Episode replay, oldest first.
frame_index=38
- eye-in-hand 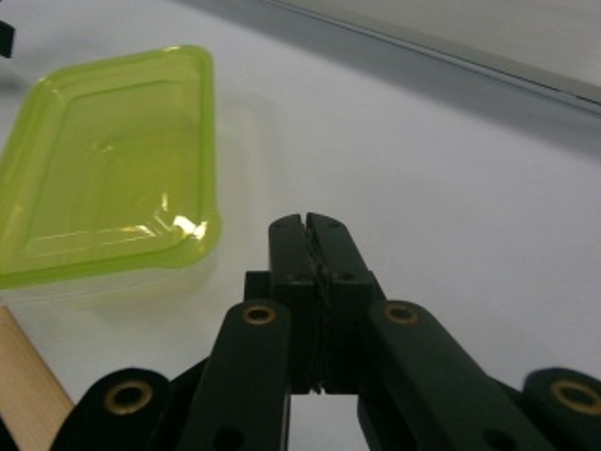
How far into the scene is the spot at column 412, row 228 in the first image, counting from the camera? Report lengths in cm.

21.5

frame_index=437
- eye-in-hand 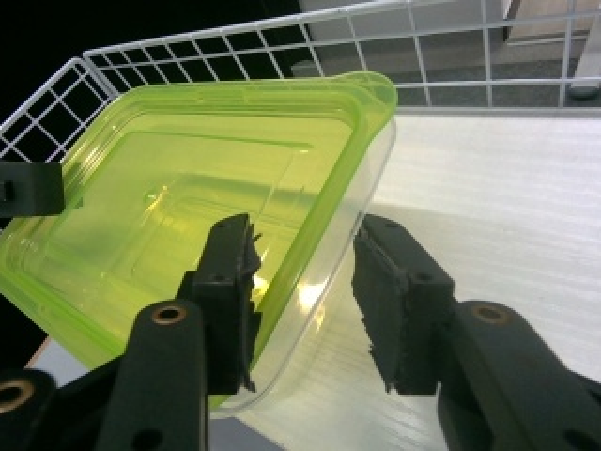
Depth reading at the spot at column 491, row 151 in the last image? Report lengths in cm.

39.4

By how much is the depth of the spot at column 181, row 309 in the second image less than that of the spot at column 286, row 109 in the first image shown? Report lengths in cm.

20.4

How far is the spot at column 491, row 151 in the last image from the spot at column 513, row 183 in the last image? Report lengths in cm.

4.3

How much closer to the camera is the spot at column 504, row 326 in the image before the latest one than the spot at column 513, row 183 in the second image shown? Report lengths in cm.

18.3

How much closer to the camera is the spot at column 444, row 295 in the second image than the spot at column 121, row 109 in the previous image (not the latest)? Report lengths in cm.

14.1

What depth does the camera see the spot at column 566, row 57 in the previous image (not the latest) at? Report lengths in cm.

26.1

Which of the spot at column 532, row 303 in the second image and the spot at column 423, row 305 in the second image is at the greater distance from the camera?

spot at column 532, row 303 in the second image

